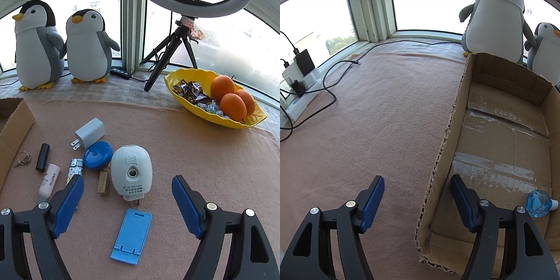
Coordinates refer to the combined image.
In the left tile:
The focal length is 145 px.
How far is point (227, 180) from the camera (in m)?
0.207
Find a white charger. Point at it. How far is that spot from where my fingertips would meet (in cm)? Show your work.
Where the fingertips would meet: pixel (128, 178), depth ≈ 12.9 cm
White charger: pixel (89, 133), depth ≈ 22.8 cm
Forward = object depth − fingertip depth = 22.8 − 12.9 = 9.9 cm
Right of the fingertips ≈ -6.1 cm
Down from the fingertips ≈ -4.5 cm
Straight-line distance = √(forward² + right² + down²) = √(9.9² + (-6.1)² + (-4.5)²) = 12.5 cm
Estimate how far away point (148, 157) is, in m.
0.180
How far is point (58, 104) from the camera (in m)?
0.322
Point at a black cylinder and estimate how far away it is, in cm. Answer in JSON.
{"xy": [43, 158], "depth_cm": 21.9}
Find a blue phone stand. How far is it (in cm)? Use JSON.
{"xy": [132, 237], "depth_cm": 15.8}
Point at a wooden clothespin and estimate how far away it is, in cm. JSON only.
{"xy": [104, 182], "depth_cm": 19.9}
